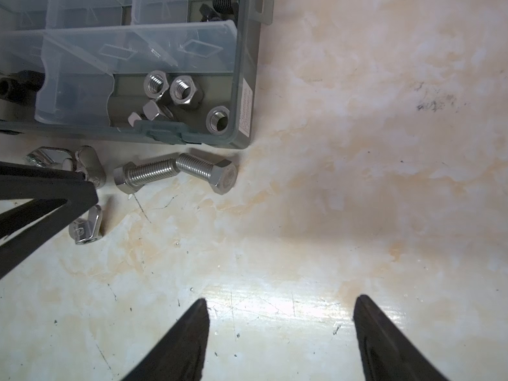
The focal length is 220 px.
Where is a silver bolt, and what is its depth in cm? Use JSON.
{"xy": [217, 173], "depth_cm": 16.9}
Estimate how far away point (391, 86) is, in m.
0.172
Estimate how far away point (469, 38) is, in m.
0.164
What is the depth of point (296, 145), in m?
0.183
